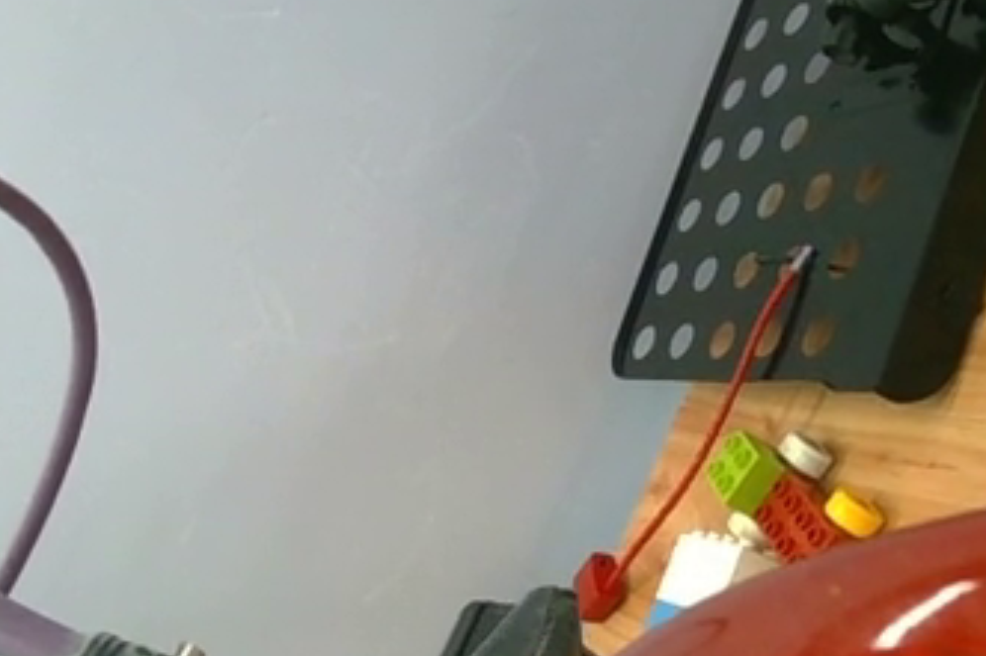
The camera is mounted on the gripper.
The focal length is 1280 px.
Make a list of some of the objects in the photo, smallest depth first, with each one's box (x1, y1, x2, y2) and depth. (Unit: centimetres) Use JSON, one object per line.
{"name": "red toy block", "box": [754, 472, 846, 564], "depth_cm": 62.6}
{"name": "green toy block", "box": [707, 433, 784, 516], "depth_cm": 64.7}

